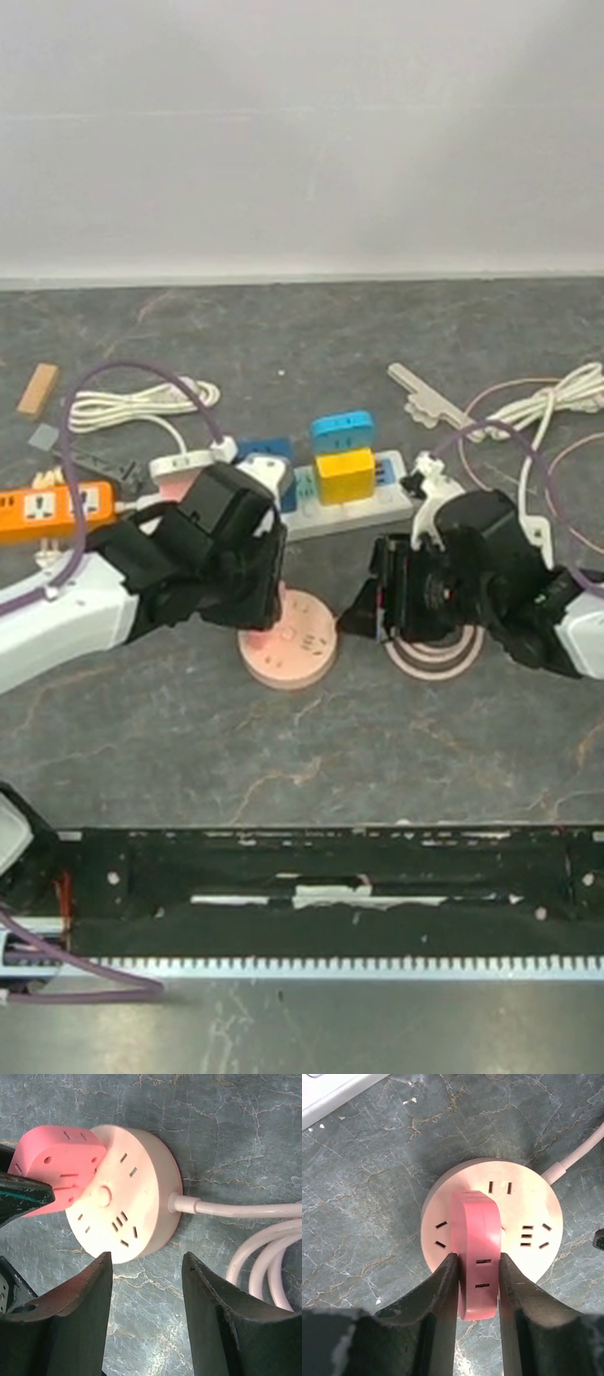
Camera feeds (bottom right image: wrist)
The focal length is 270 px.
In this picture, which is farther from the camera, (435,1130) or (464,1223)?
(435,1130)

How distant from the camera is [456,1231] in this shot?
0.150 meters

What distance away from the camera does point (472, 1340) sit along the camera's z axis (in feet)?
0.800

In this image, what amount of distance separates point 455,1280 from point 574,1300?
17.7 cm

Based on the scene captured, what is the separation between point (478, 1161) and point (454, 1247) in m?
0.060

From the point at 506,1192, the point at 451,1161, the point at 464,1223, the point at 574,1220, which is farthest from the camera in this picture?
the point at 574,1220

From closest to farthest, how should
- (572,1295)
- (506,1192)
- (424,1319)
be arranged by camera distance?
1. (424,1319)
2. (506,1192)
3. (572,1295)

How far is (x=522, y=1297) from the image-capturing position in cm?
8.5

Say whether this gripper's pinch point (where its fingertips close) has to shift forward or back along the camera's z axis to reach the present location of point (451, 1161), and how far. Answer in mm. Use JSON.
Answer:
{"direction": "forward", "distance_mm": 48}

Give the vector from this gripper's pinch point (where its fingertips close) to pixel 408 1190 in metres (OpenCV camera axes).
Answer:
(-0.045, -0.044, 0.051)

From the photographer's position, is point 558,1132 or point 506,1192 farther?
point 558,1132

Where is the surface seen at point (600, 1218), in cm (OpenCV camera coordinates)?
(12.7, -0.6, 22.2)

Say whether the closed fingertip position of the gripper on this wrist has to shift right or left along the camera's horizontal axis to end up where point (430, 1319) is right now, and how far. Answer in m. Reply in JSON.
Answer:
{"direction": "left", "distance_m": 0.019}

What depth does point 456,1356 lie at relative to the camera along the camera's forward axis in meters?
0.247

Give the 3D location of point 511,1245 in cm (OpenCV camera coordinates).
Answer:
(3.9, 1.4, 18.1)

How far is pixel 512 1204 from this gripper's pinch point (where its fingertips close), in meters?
0.048

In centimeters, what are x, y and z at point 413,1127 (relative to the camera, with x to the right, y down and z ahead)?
(-2.6, -6.6, 18.7)

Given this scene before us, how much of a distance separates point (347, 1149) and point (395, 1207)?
4.8 cm

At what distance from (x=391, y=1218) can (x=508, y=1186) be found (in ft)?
0.291

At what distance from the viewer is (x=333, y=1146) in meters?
0.186

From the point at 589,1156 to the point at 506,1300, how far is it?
0.163 metres

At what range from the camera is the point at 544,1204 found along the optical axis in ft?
0.579

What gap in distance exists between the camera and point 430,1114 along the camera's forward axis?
18.6 centimetres

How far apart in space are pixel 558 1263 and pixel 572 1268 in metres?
0.016

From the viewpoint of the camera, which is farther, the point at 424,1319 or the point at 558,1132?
the point at 558,1132

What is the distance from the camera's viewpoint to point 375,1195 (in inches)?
7.81

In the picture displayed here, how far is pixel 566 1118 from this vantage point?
0.195 m
